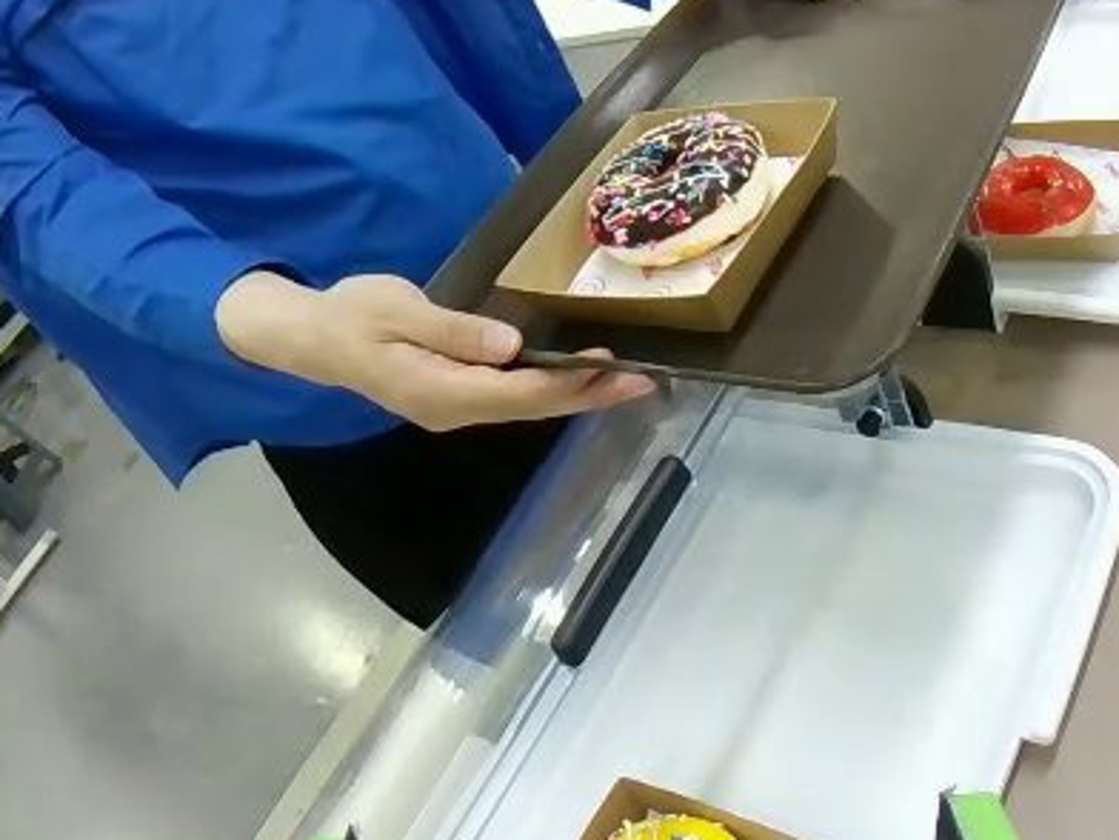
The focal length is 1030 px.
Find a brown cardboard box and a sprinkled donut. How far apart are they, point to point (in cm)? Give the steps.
Brown cardboard box: pixel (795, 124), depth: about 49.3 cm
Sprinkled donut: pixel (686, 187), depth: about 47.5 cm
Gap across the image: about 7.1 cm
Depth gap = 49.3 - 47.5 = 1.8 cm
Distance = sqrt(gap across the image^2 + depth gap^2) = sqrt(7.1^2 + 1.8^2) = 7.3 cm
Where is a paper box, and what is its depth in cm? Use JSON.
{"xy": [1111, 135], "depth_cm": 68.8}
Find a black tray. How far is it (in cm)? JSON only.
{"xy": [920, 64], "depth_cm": 51.8}
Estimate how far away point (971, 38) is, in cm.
51.1
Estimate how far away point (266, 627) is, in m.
2.246
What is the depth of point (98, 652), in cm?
245.2
